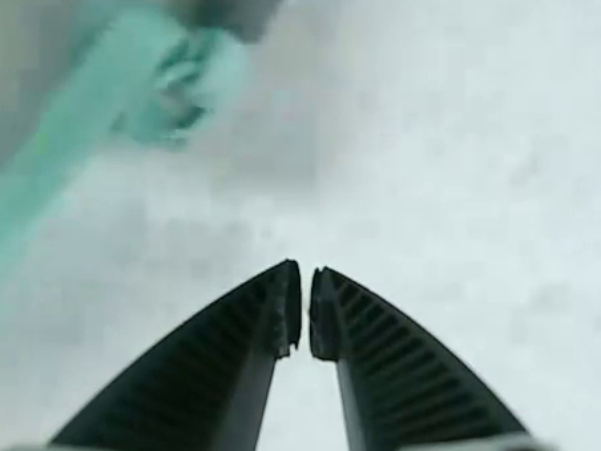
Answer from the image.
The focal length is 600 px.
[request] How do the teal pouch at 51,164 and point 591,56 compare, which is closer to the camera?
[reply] The teal pouch at 51,164.
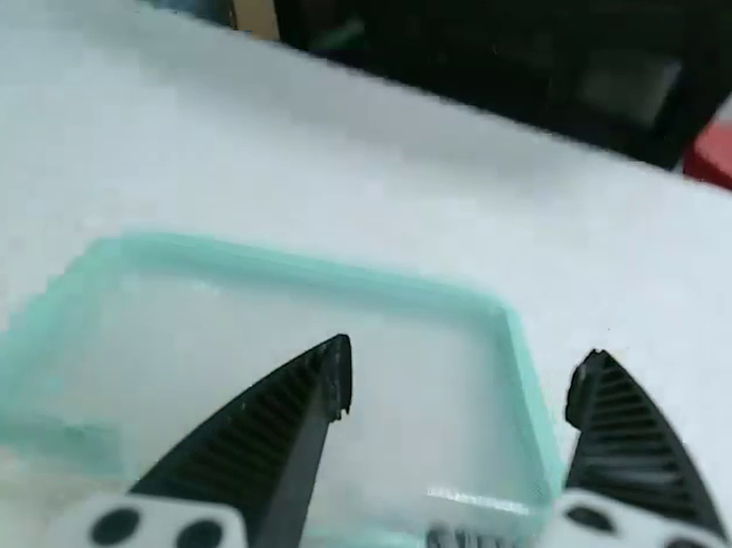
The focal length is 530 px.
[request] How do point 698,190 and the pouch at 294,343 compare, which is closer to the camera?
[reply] The pouch at 294,343.
